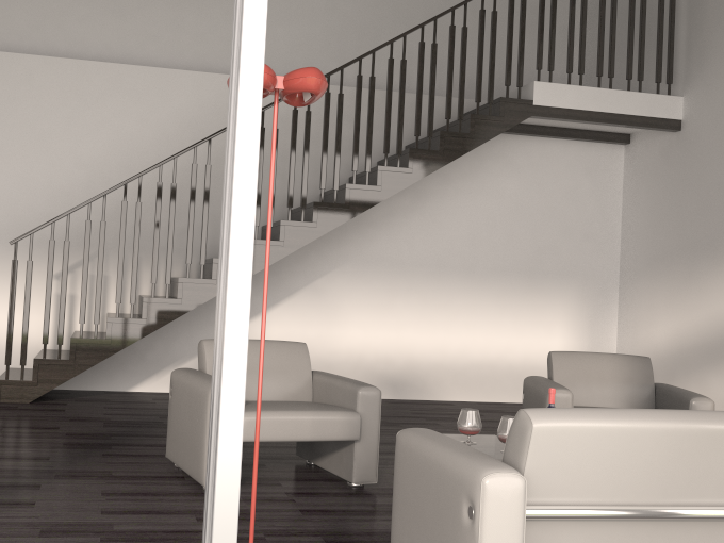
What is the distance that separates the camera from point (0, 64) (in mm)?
8265

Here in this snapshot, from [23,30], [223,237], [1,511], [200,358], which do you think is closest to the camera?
[223,237]

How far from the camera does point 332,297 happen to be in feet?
29.7

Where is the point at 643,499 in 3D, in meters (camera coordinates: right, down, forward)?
(0.86, 0.70, 2.95)

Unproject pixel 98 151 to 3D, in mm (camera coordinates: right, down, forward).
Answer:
(-2408, -1094, 8488)

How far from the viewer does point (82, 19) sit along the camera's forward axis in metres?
9.41

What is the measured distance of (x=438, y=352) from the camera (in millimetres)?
9335

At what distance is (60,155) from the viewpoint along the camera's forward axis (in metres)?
8.40

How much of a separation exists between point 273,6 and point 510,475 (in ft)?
26.4

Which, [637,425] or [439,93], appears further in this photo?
[439,93]

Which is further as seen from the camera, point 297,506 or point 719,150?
point 719,150

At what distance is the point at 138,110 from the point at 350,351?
3.03 metres

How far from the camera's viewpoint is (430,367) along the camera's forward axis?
931 cm

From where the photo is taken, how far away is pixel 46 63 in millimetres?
8366

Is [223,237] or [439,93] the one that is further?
[439,93]

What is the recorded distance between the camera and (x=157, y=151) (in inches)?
340

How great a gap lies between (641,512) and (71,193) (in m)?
6.67

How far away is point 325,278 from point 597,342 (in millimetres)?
2928

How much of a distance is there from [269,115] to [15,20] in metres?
2.82

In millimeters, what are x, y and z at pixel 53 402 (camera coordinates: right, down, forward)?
(-2474, 1056, 7489)

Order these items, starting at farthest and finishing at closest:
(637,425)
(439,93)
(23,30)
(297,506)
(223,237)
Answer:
1. (439,93)
2. (23,30)
3. (297,506)
4. (637,425)
5. (223,237)

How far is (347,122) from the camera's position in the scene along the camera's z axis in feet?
29.9

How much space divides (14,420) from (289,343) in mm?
2311
